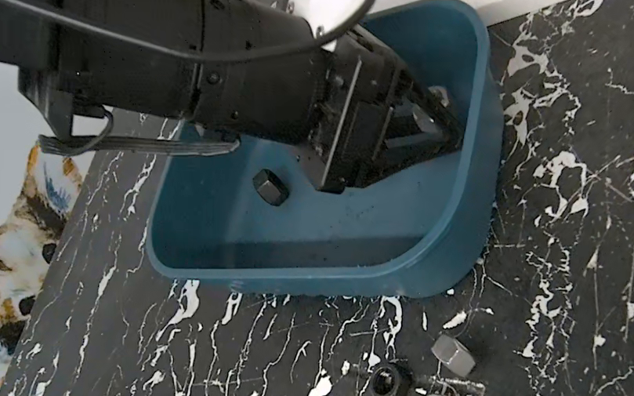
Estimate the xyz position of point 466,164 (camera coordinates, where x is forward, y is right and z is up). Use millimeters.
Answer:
(254, 74, 15)

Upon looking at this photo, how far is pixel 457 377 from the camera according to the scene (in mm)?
273

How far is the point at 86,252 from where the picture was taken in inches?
23.03

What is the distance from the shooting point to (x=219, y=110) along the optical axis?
0.27m

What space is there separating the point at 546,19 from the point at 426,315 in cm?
20.2

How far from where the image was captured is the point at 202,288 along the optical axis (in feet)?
1.47

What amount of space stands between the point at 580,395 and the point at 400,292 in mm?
112

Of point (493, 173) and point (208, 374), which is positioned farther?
point (208, 374)

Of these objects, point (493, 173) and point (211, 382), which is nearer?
point (493, 173)

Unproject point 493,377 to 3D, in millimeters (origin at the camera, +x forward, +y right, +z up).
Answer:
(260, 94, -89)

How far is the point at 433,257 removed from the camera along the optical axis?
259mm

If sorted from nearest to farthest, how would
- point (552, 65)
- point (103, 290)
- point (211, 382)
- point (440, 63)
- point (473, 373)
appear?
point (473, 373) < point (552, 65) < point (440, 63) < point (211, 382) < point (103, 290)

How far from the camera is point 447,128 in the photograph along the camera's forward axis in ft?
1.06

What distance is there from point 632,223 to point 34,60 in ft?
0.88

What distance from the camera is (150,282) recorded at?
494mm

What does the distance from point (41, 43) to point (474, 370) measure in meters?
0.23

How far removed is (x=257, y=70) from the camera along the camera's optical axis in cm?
27.1

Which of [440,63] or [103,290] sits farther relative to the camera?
[103,290]

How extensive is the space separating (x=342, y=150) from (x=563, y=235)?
0.13m

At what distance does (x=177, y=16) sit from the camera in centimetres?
25.6

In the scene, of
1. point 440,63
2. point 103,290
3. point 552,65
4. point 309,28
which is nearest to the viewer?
point 309,28

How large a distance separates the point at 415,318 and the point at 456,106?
0.14m

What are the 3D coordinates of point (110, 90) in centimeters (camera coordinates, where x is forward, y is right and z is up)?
(24.8, -8.0, 3.8)
